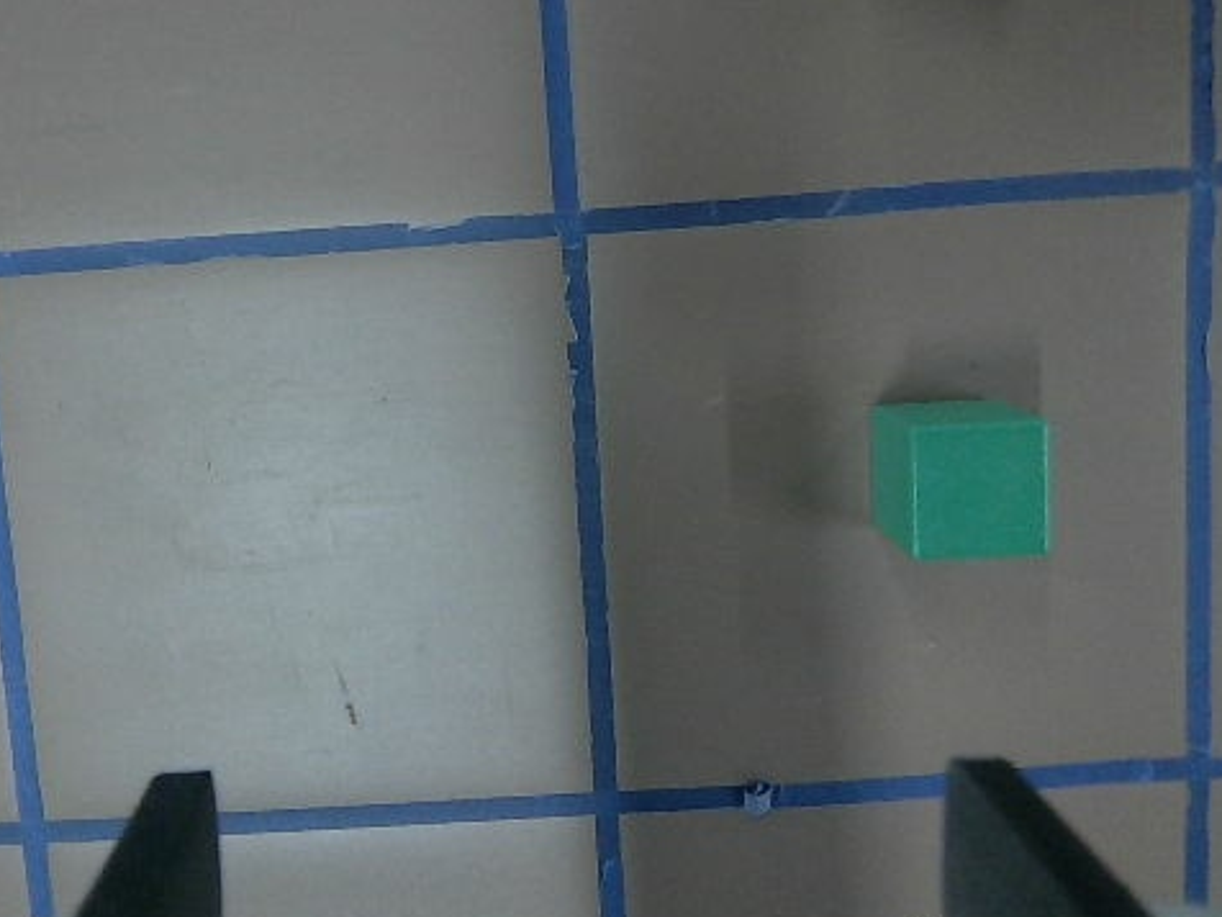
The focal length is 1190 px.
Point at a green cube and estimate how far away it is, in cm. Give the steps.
Pixel: (961, 468)
Edges: (874, 480), (1048, 480)
Apparent size = 1048 - 874 = 174 px
Physical size ≈ 6.1 cm
Distance = focal length × physical size / apparent size = 1190 × 6.1 / 174 = 41.7 cm
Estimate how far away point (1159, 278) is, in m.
0.46
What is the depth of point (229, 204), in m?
0.46
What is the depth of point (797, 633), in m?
0.48
